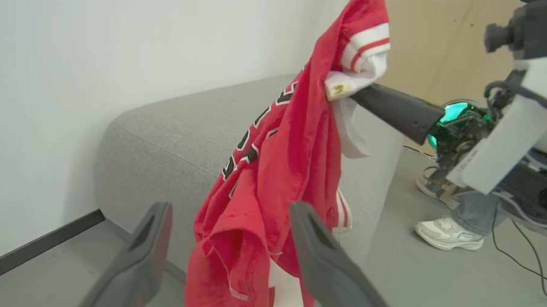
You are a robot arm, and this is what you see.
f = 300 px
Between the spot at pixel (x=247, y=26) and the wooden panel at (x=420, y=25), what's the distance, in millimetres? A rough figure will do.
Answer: 1114
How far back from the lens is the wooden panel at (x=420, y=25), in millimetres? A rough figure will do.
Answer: 1645
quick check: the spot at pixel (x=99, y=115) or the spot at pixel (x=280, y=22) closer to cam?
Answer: spot at pixel (x=99, y=115)
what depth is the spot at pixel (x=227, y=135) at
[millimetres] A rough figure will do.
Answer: 554
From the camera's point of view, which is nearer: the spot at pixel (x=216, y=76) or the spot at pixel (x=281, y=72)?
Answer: spot at pixel (x=216, y=76)
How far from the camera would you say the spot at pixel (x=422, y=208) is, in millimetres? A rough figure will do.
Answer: 1312
